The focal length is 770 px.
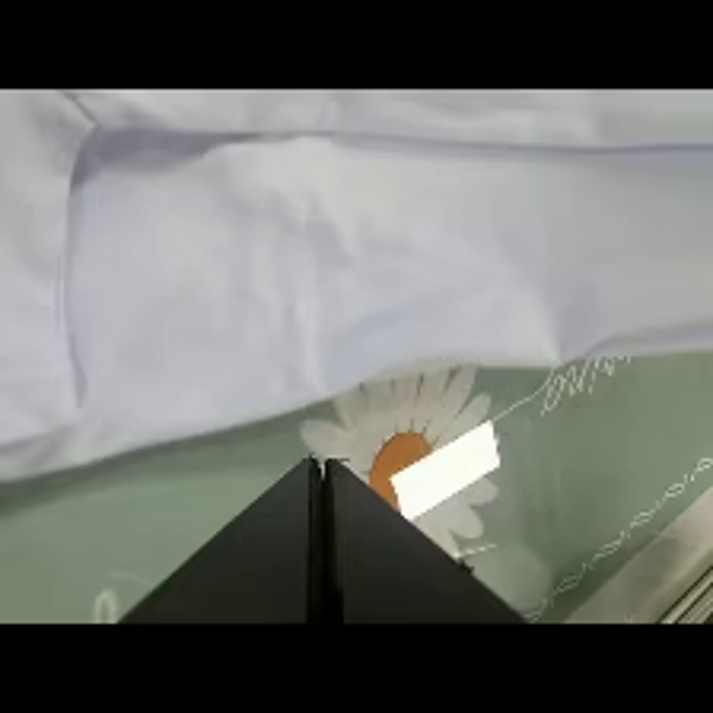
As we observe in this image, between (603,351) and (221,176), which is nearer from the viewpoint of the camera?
(221,176)

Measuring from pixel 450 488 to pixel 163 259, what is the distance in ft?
0.57

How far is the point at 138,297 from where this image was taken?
0.868 ft

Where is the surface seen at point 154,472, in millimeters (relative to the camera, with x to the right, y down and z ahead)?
(-63, 37, 271)

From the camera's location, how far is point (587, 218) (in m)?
0.41

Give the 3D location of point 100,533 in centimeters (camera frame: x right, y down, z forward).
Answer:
(-7.9, 5.6, 26.0)

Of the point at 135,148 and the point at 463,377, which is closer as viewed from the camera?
the point at 135,148

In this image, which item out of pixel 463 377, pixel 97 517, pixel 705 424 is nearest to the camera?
pixel 97 517

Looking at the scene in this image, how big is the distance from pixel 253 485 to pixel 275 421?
0.085 feet

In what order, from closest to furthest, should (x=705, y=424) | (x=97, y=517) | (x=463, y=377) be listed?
(x=97, y=517) < (x=463, y=377) < (x=705, y=424)

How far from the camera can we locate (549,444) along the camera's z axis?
401 mm

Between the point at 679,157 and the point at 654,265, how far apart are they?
6.7 cm

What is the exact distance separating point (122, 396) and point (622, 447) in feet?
0.99

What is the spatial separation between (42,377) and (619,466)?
0.33 meters

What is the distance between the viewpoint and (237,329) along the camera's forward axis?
0.29m

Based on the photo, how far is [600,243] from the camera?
1.354 ft

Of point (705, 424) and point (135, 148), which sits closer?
point (135, 148)

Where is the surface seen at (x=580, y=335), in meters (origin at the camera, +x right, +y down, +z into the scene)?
(0.133, -0.018, 0.409)

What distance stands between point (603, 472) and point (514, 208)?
0.532 feet

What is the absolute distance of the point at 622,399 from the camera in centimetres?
43.8

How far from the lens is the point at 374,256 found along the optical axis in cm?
32.5

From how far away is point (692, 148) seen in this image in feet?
1.49

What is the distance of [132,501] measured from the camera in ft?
0.88
